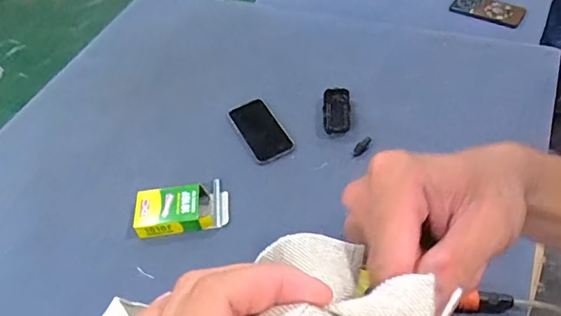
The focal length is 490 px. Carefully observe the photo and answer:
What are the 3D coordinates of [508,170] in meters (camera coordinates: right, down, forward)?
(0.114, 0.006, 0.245)

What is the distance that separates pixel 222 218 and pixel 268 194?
93mm

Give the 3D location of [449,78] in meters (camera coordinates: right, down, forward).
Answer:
(0.381, -0.179, 1.103)

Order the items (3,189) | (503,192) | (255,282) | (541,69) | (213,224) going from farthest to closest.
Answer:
(541,69) > (3,189) > (213,224) > (503,192) > (255,282)

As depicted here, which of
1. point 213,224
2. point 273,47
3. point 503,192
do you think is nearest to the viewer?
point 503,192

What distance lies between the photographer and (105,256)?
0.830 metres

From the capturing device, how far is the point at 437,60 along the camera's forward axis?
3.543ft

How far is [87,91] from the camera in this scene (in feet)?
3.209

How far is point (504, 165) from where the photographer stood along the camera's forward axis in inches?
9.70

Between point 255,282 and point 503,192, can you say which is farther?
point 503,192

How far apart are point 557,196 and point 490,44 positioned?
834 mm

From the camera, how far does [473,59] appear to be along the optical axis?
1037mm

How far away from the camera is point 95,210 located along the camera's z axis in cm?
88.4

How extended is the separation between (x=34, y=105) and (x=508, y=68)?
0.998 meters

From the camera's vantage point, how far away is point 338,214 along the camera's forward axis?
82.1 cm

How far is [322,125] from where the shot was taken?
941 mm

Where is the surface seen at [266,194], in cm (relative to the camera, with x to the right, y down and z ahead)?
(-2.5, 6.5, 86.3)

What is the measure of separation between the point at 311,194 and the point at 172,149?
0.275 meters

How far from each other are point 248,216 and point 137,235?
0.621 feet

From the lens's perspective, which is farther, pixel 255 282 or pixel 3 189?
pixel 3 189

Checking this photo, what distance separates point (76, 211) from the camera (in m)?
0.884

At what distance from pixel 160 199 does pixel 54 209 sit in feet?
0.697
